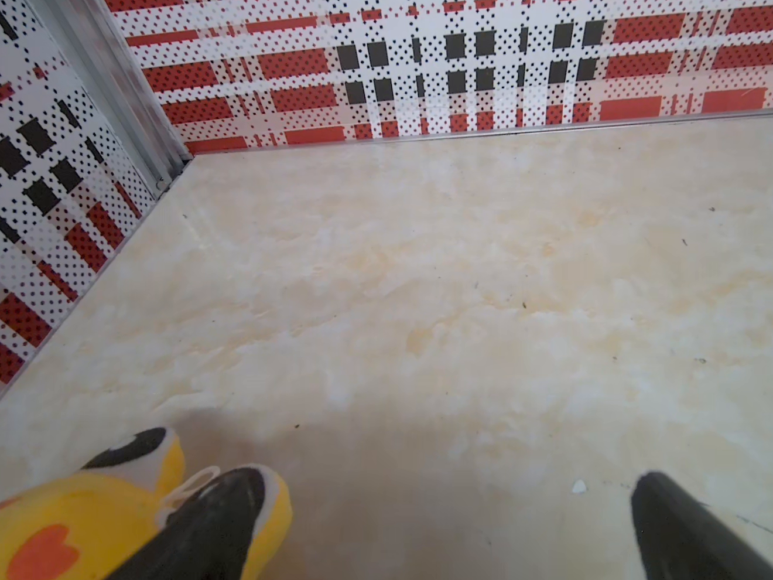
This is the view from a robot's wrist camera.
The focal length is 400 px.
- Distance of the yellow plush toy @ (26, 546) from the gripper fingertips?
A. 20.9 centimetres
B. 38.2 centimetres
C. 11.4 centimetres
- C
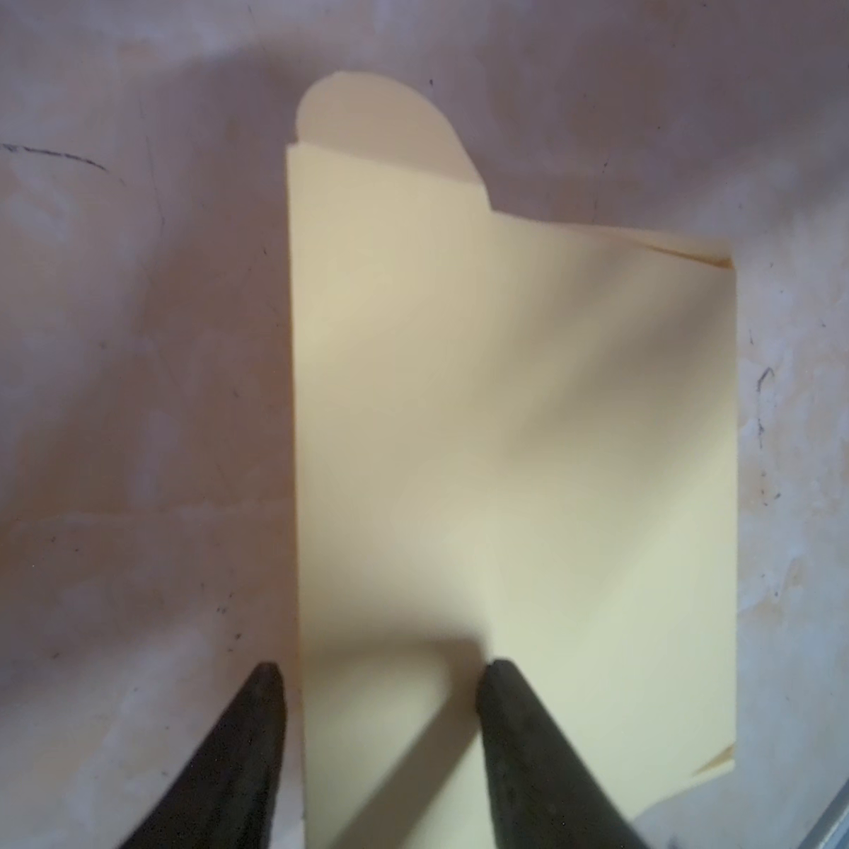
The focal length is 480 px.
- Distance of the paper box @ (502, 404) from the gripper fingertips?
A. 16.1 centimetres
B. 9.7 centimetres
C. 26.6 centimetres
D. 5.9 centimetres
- D
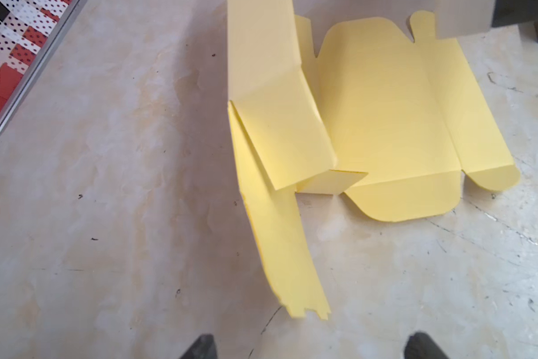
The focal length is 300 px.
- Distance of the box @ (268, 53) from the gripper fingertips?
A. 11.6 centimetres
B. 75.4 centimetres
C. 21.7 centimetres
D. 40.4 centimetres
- A
